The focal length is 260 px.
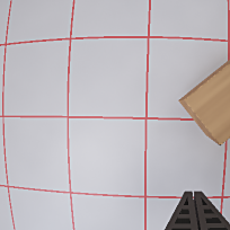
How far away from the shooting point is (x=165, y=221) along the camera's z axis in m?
0.136

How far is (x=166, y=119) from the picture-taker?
0.439ft

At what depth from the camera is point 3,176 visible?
153 mm

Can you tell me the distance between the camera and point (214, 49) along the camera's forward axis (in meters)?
0.127

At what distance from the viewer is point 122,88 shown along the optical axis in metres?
0.137

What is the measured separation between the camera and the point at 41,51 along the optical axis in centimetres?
14.4
